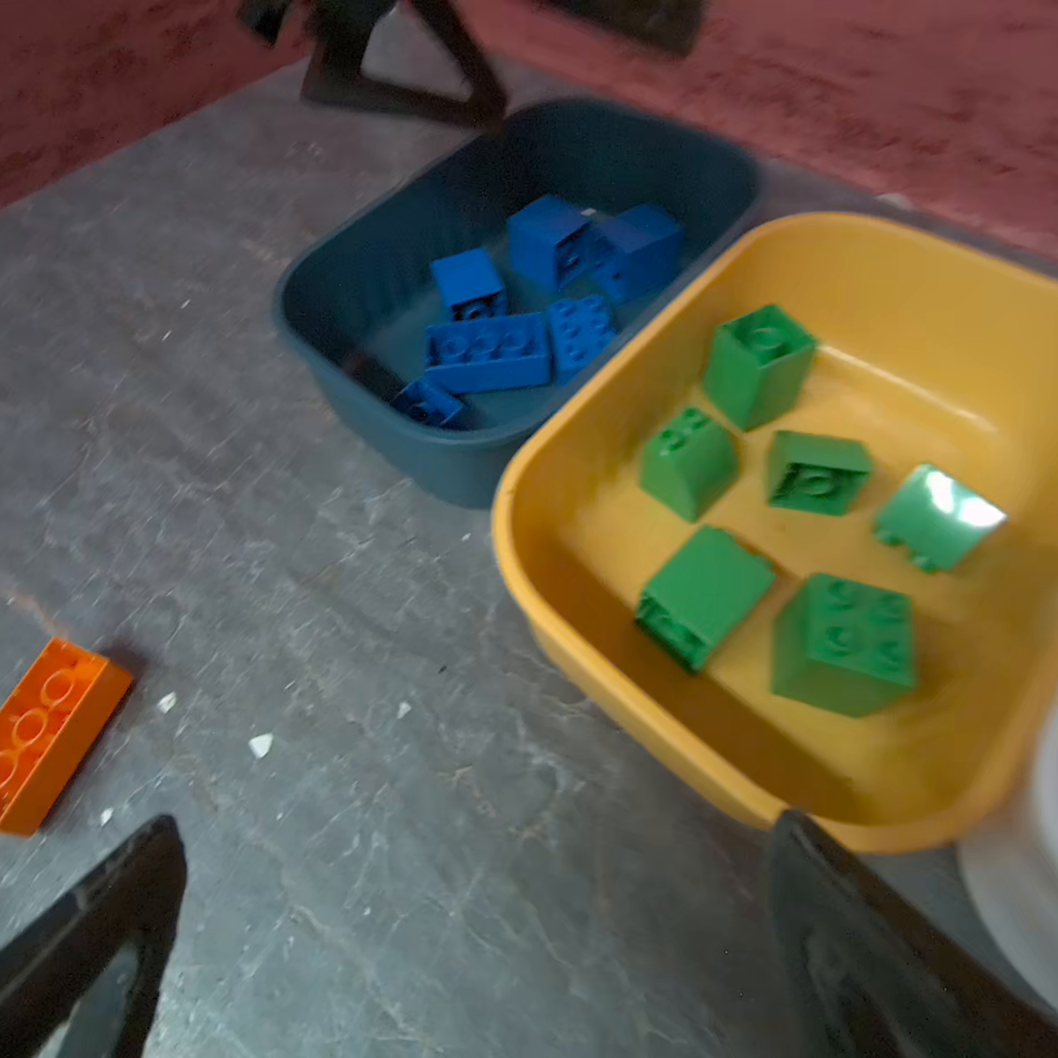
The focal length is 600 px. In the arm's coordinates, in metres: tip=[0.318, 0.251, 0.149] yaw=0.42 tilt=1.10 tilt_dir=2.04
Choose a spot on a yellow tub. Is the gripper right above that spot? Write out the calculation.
Yellow tub: at (982, 372)
Going straight down, the gripper lands at: (500, 919)
Gap right in the picture ≈ 0.229 m
Gap up in the picture ≈ 0.189 m
Picture right, in the arm's axes = (cos(yaw), sin(yaw)) = (cos(0.42), sin(0.42)) = (0.913, 0.408)
Picture up, in the arm's axes = (-sin(yaw), cos(yaw)) = (-0.408, 0.913)
Move = gap right · picture right + gap up · picture up = 0.229 · (0.913, 0.408) + 0.189 · (-0.408, 0.913) = (0.132, 0.266) m
New position = tip + move = (0.318, 0.251) + (0.132, 0.266) = (0.450, 0.517) m
Length of the move = √(0.132² + 0.266²) = 0.297 m
Lined up (within 0.02 m)? 0.297 ≥ 0.02, so no
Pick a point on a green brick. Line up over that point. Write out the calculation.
Green brick: at (712, 582)
Going straight down, the gripper lands at: (500, 919)
Gap right in the picture ≈ 0.085 m
Gap up in the picture ≈ 0.095 m
Picture right, in the arm's axes = (cos(yaw), sin(yaw)) = (cos(0.42), sin(0.42)) = (0.913, 0.408)
Picture up, in the arm's axes = (-sin(yaw), cos(yaw)) = (-0.408, 0.913)
Move = gap right · picture right + gap up · picture up = 0.085 · (0.913, 0.408) + 0.095 · (-0.408, 0.913) = (0.039, 0.121) m
New position = tip + move = (0.318, 0.251) + (0.039, 0.121) = (0.357, 0.372) m
Length of the move = √(0.039² + 0.121²) = 0.127 m
Already lined up (within 0.02 m)? 0.127 ≥ 0.02, so no
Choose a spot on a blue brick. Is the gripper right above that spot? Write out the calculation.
Blue brick: at (483, 354)
Going straight down, the gripper lands at: (500, 919)
Gap right in the picture ≈ 0.004 m
Gap up in the picture ≈ 0.233 m
Picture right, in the arm's axes = (cos(yaw), sin(yaw)) = (cos(0.42), sin(0.42)) = (0.913, 0.408)
Picture up, in the arm's axes = (-sin(yaw), cos(yaw)) = (-0.408, 0.913)
Move = gap right · picture right + gap up · picture up = 0.004 · (0.913, 0.408) + 0.233 · (-0.408, 0.913) = (-0.091, 0.214) m
New position = tip + move = (0.318, 0.251) + (-0.091, 0.214) = (0.227, 0.465) m
Length of the move = √((-0.091)² + 0.214²) = 0.233 m
Lined up (within 0.02 m)? 0.233 ≥ 0.02, so no
